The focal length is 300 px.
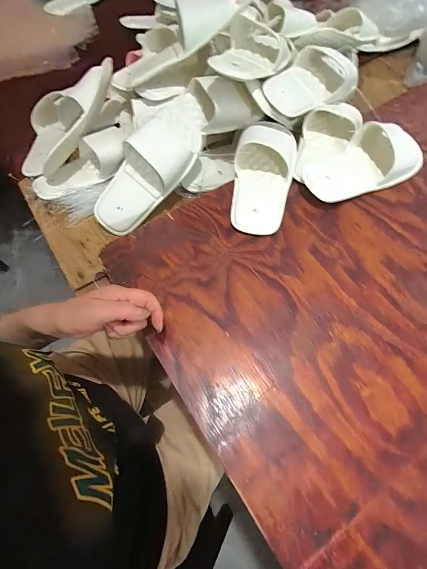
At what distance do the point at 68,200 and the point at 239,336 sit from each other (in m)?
0.40

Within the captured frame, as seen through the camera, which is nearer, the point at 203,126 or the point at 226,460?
the point at 226,460

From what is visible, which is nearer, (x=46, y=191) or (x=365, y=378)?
(x=365, y=378)

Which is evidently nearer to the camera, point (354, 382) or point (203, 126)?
point (354, 382)

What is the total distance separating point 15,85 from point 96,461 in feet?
3.15

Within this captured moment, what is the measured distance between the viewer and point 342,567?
27.6 centimetres

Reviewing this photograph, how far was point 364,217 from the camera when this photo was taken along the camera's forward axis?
1.511 feet

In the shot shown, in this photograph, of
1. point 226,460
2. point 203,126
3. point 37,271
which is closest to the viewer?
point 226,460

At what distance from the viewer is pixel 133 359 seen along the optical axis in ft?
1.91

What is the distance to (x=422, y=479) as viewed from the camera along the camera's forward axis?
305mm

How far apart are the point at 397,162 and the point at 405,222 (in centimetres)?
10.4

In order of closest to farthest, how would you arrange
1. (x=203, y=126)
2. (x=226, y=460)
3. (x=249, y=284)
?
(x=226, y=460) < (x=249, y=284) < (x=203, y=126)

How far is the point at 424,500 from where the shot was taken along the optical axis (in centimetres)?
29.7

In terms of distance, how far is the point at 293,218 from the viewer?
46.8 centimetres

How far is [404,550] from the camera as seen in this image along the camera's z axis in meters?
0.28

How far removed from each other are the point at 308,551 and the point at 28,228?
4.899ft

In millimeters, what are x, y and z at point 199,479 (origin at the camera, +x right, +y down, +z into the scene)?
(-20, 288, 443)

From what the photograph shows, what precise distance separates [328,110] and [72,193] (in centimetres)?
47.6

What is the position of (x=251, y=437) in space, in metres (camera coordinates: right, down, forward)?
(0.042, 0.170, 0.332)

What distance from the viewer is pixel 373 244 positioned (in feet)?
1.43

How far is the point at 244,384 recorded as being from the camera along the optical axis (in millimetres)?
353

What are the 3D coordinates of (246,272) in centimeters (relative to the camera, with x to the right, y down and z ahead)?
(4.7, -1.7, 42.3)

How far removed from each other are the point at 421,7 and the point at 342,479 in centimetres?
87.7
